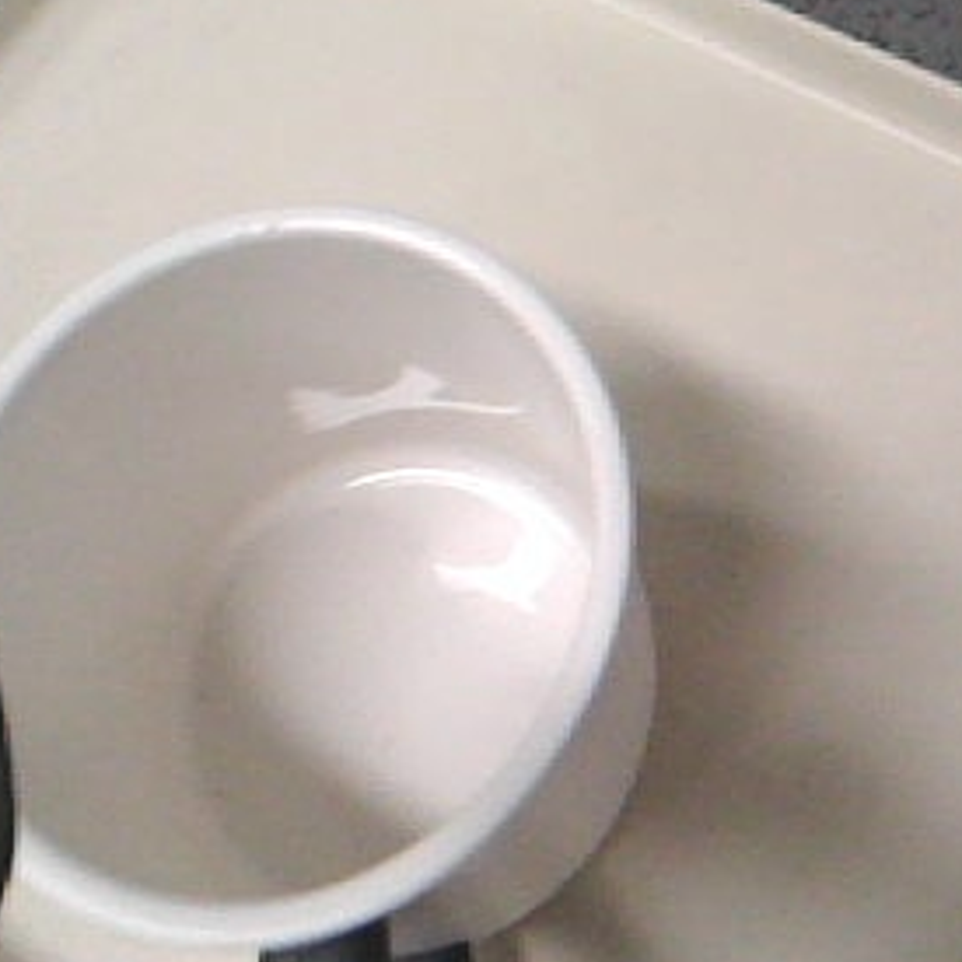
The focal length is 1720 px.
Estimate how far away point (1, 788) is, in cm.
11.4
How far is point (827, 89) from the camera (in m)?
0.338
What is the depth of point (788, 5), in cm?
35.4
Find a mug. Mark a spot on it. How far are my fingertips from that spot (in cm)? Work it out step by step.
Where the fingertips would meet: at (596, 726), depth ≈ 11.7 cm
Mug: at (278, 519), depth ≈ 31.5 cm
Forward = object depth − fingertip depth = 31.5 − 11.7 = 19.8 cm
Right of the fingertips ≈ -5.3 cm
Down from the fingertips ≈ 1.7 cm
Distance = √(forward² + right² + down²) = √(19.8² + (-5.3)² + 1.7²) = 20.6 cm
